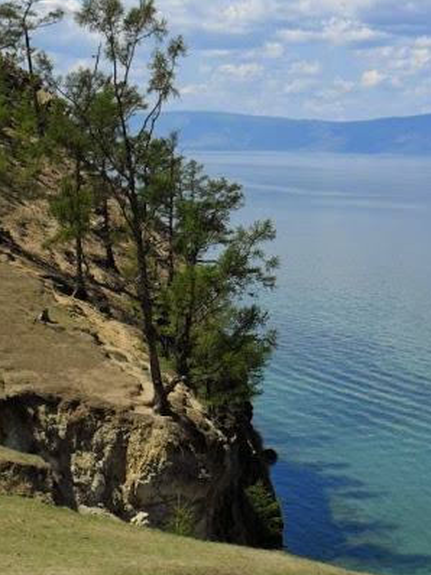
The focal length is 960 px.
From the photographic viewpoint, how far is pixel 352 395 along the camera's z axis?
69681 millimetres

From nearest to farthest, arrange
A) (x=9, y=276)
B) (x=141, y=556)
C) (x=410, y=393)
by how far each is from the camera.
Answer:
(x=141, y=556), (x=9, y=276), (x=410, y=393)

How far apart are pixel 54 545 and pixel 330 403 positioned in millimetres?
44356

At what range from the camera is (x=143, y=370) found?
47356 mm

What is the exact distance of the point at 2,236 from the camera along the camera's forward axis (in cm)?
6486

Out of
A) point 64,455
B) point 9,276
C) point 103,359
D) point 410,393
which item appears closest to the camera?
point 64,455

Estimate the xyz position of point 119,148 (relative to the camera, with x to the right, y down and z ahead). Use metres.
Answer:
(-4.20, -6.09, 42.14)

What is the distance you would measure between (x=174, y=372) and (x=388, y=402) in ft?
73.5

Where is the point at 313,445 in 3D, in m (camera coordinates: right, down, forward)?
(6.22, 10.10, 61.37)

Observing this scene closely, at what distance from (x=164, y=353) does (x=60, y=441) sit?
19.0m

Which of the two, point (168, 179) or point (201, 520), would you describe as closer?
point (201, 520)

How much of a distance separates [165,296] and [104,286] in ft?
57.6

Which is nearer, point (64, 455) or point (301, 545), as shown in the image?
point (64, 455)

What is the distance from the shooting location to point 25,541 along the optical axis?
1016 inches

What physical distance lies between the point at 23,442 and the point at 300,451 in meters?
28.0

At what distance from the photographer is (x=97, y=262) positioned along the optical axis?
73.9 meters

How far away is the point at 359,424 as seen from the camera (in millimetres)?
64284

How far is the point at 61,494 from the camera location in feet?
110

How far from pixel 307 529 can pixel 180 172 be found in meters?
22.1

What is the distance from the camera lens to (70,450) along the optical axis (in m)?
37.3

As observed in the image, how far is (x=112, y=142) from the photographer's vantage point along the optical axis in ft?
138

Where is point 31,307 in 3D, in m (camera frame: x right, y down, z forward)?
(-9.53, 1.01, 49.69)

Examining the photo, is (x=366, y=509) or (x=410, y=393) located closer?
(x=366, y=509)
